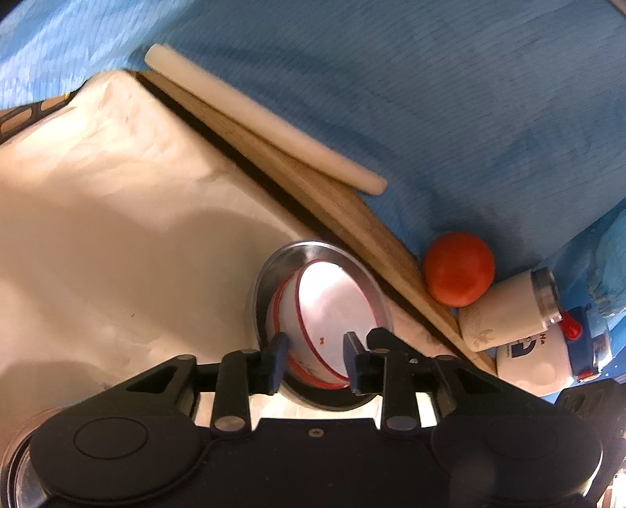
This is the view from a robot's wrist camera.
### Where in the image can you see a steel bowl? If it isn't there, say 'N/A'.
(270, 270)

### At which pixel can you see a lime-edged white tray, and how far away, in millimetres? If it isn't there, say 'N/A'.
N/A

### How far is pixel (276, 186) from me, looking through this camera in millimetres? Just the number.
247

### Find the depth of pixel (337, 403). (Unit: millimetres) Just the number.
176

